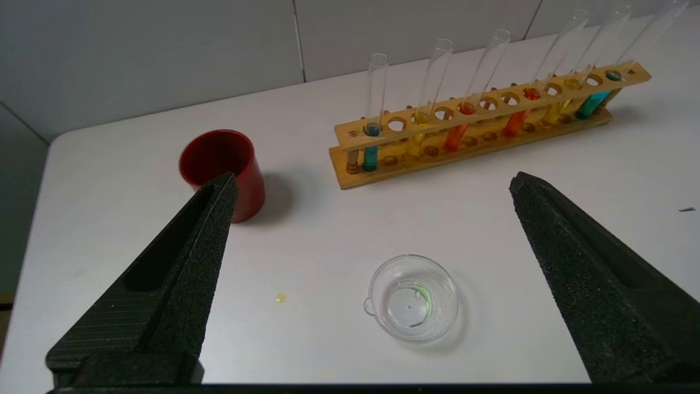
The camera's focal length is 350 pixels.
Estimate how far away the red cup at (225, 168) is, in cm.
40.2
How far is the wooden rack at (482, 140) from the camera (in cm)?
45.2
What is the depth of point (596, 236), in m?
0.089
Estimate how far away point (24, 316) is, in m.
0.388
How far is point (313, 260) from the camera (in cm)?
41.7
